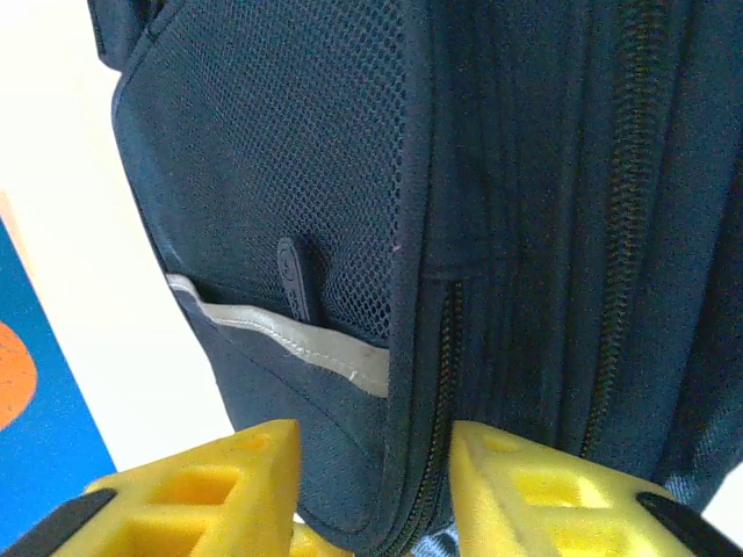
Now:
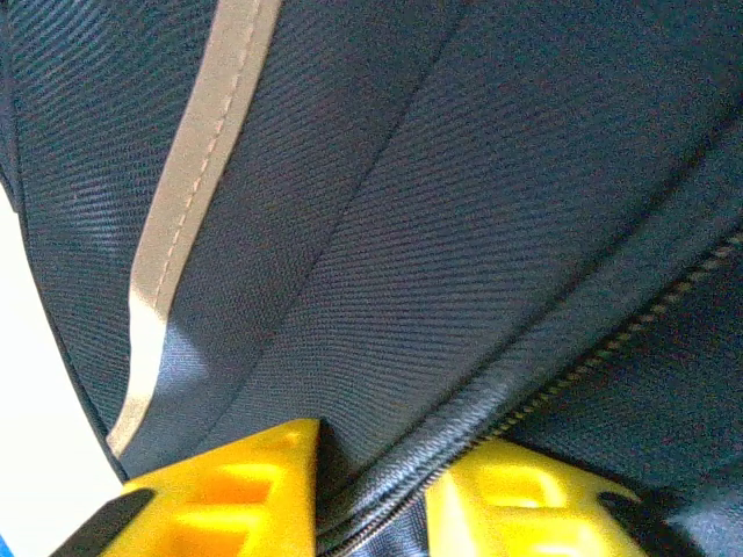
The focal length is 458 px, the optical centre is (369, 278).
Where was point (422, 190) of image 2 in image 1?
moved
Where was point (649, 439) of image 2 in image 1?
moved
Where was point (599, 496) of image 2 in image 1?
on the gripper
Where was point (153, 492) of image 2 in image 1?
on the gripper
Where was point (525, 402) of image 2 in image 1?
on the gripper
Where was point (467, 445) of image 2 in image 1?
on the gripper
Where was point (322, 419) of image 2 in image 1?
on the gripper
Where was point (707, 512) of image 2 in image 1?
out of view
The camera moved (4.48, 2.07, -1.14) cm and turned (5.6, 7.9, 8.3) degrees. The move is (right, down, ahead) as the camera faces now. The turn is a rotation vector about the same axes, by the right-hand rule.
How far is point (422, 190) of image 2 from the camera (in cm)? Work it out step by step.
Match in image 1: it moved, so can't triangulate
Depth by eye ≈ 6.8 cm
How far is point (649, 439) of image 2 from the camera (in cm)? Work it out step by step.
Match in image 1: it moved, so can't triangulate
Depth by eye ≈ 6.6 cm
